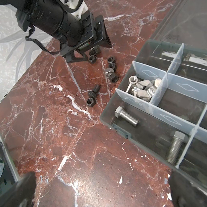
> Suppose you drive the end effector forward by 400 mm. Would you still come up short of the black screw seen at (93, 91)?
No
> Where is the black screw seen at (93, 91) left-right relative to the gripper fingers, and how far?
0.6 in left
